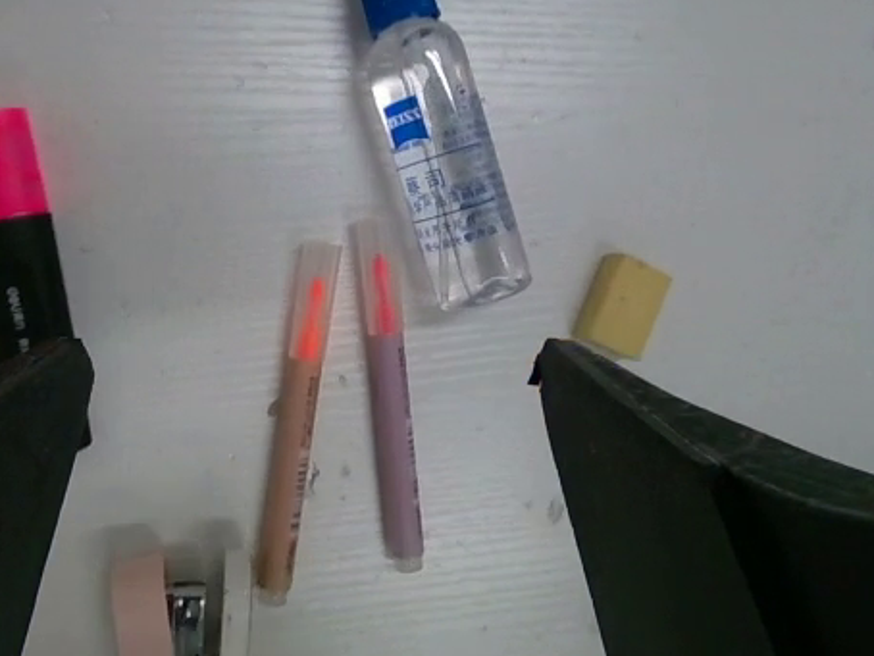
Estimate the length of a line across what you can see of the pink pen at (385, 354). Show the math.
Real size ≈ 12.1 cm
Edges: (372, 217), (407, 572)
Size in the image = √((407 − 372)² + (572 − 217)²) = 357 px
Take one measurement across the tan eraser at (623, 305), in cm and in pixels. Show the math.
Real size ≈ 2.5 cm
Edges: (588, 291), (655, 318)
Size in the image = √((655 − 588)² + (318 − 291)²) = 72 px
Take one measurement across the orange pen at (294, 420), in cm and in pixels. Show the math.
Real size ≈ 11.9 cm
Edges: (268, 603), (321, 243)
Size in the image = √((321 − 268)² + (603 − 243)²) = 364 px
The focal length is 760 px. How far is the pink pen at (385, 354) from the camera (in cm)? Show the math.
Distance from the camera = focal length × real size / size in the image = 760 × 12.1 / 357 = 25.8 cm
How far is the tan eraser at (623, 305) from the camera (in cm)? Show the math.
Distance from the camera = focal length × real size / size in the image = 760 × 2.5 / 72 = 26.4 cm
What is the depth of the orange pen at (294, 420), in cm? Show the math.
Distance from the camera = focal length × real size / size in the image = 760 × 11.9 / 364 = 24.8 cm
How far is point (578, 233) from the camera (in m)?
0.268
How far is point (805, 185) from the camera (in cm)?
28.5
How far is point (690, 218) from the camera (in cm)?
27.6
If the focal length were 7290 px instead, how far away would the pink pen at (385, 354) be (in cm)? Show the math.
Distance from the camera = focal length × real size / size in the image = 7290 × 12.1 / 357 = 247.1 cm
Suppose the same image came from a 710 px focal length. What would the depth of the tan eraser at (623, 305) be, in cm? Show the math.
Distance from the camera = focal length × real size / size in the image = 710 × 2.5 / 72 = 24.7 cm
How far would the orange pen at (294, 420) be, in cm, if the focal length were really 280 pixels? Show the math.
Distance from the camera = focal length × real size / size in the image = 280 × 11.9 / 364 = 9.2 cm
